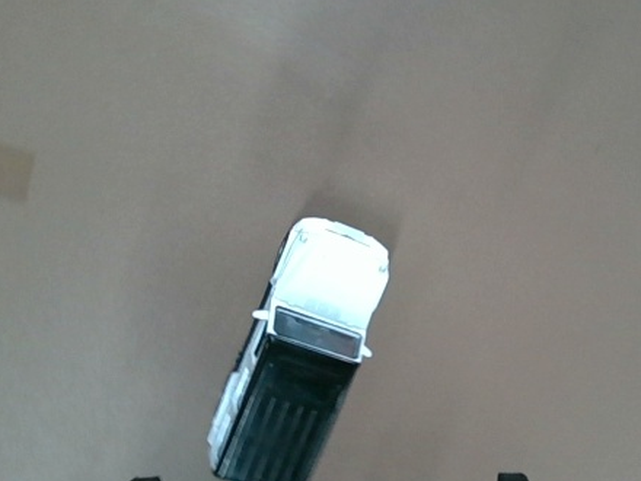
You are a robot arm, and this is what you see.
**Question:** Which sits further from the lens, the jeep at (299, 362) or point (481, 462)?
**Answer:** Point (481, 462).

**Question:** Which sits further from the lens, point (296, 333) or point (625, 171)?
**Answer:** Point (625, 171).

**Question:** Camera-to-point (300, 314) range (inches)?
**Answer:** About 10.2 inches.

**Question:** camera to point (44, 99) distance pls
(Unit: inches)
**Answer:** About 10.2 inches.

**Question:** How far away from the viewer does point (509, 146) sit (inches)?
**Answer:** About 11.1 inches.

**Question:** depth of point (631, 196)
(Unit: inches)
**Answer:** About 11.6 inches.

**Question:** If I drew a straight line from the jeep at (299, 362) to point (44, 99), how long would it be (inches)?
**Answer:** About 6.3 inches.

